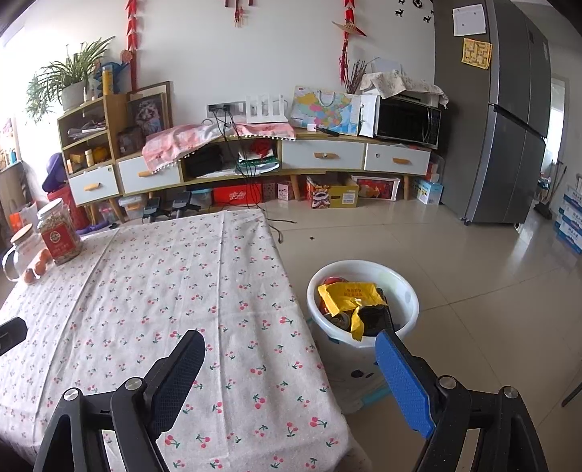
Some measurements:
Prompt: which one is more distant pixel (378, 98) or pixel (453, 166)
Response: Pixel (453, 166), it's more distant.

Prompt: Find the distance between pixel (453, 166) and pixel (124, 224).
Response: 214 centimeters

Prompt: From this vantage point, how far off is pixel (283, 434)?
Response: Roughly 19 centimeters.

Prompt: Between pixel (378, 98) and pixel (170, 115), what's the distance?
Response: Best guess: 121 centimeters.

